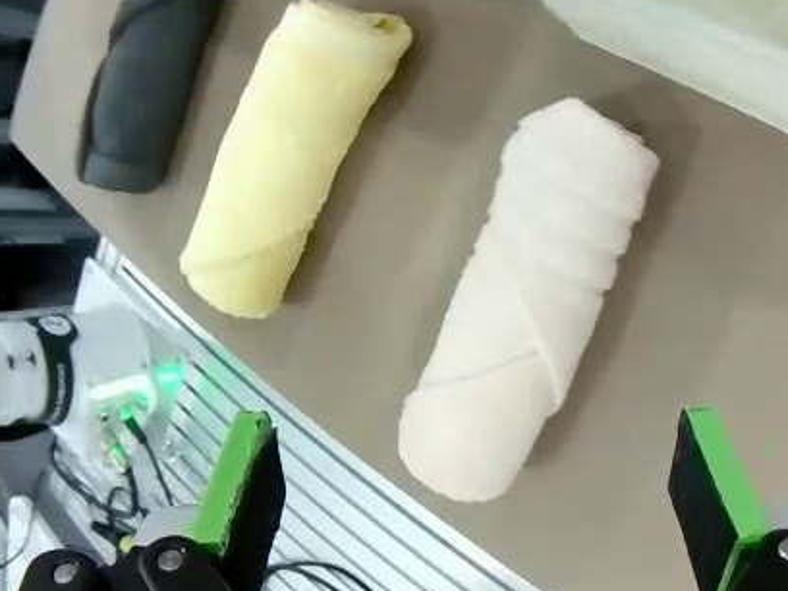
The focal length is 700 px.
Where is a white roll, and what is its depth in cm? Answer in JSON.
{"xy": [574, 180], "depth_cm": 32.8}
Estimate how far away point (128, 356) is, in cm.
75.6
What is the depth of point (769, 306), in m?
0.346
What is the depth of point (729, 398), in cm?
35.6
